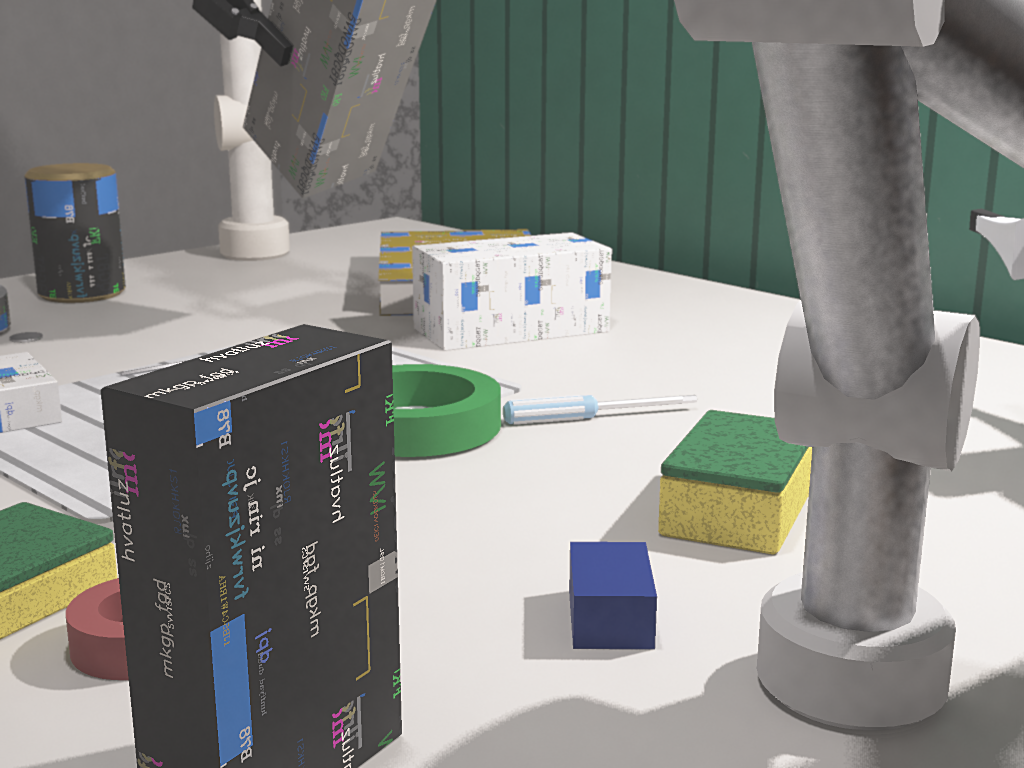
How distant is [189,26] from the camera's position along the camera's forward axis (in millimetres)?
4160

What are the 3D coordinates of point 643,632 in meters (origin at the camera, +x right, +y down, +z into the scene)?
(0.055, 0.103, 0.540)

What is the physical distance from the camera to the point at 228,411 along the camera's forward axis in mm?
375

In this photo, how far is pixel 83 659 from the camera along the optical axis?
1.708ft

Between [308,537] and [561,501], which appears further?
[561,501]

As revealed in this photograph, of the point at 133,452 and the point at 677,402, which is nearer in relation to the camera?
the point at 133,452

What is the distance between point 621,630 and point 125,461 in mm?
236

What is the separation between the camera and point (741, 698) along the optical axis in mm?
506

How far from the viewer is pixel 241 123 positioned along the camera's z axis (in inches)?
48.69

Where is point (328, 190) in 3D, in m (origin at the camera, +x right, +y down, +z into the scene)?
(-0.650, -0.685, 4.600)

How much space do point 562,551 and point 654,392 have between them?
0.263 metres

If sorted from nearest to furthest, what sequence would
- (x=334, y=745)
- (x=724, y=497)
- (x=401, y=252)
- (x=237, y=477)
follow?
(x=237, y=477) < (x=334, y=745) < (x=724, y=497) < (x=401, y=252)

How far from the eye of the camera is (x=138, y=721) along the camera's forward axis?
1.366 ft

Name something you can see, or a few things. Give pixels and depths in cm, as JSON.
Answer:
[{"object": "coin", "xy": [26, 337], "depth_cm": 99.7}, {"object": "box", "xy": [259, 553], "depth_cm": 39.7}]

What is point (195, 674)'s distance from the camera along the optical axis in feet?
1.292

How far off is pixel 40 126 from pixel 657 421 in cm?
329.1

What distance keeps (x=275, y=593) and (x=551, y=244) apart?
0.643 m

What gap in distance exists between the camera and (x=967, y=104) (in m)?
0.373
